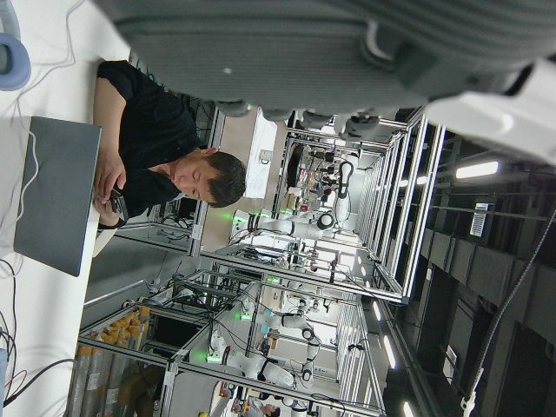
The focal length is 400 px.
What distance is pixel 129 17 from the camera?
0.093 meters

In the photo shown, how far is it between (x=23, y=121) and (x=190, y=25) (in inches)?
37.50

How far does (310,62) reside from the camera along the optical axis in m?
0.099

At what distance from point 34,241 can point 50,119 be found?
0.276 meters

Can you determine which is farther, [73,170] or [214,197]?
[214,197]

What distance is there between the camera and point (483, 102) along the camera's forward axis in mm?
100

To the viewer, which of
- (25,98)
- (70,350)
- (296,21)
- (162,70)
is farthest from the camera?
(70,350)

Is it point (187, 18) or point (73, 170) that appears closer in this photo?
point (187, 18)

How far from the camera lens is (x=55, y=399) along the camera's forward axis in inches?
41.72

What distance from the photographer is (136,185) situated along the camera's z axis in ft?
3.948

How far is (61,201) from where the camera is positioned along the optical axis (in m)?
0.879

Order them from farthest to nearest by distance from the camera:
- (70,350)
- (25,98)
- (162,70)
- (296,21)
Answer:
(70,350), (25,98), (162,70), (296,21)

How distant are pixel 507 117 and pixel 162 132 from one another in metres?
1.154

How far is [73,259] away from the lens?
876mm

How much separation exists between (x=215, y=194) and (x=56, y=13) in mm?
576

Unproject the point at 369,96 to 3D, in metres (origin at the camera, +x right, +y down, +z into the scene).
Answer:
(0.024, -0.030, 0.109)

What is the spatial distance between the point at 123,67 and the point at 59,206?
389mm

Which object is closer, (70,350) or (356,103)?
(356,103)

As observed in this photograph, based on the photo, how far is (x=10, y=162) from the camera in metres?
0.859

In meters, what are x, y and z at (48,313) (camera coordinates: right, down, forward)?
(-0.579, 0.267, 1.004)

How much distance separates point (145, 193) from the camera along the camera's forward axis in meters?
1.224

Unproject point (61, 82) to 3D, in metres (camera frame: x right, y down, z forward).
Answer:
(-0.504, -0.286, 0.927)

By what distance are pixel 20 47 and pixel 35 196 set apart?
312mm
